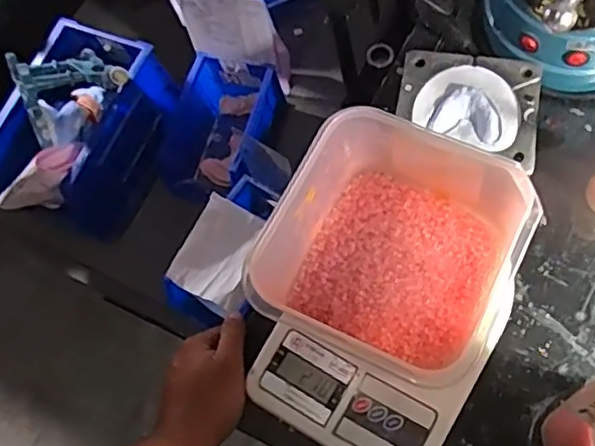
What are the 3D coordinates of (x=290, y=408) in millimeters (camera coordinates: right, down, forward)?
(-5, 153, 516)

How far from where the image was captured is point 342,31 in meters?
0.71

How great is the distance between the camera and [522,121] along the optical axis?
21.22 inches

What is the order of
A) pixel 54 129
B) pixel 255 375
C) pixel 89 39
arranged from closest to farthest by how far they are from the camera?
1. pixel 255 375
2. pixel 54 129
3. pixel 89 39

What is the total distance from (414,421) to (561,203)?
24.1 cm

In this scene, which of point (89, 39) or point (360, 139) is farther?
point (89, 39)

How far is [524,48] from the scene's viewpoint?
550 mm

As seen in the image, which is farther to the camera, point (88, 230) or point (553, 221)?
point (88, 230)

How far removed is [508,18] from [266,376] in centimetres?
38.4

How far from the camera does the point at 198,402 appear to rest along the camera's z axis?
0.51 meters

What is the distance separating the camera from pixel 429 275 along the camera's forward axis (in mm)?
477

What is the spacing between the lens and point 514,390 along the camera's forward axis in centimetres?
49.2

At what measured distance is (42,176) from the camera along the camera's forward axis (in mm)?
718

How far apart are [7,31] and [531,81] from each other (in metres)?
0.66

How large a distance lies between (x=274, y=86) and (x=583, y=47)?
39.4 centimetres

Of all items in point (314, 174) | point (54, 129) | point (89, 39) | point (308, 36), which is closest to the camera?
point (314, 174)

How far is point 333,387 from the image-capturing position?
1.654 feet

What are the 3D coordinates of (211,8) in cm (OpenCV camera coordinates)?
(-9.4, -24.4, 74.3)

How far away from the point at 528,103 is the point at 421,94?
0.320 feet

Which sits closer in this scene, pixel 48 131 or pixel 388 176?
pixel 388 176

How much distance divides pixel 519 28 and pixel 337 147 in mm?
218

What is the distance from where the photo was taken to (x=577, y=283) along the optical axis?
1.682ft

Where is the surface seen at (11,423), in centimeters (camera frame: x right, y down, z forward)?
(-58.1, 41.7, 138.2)
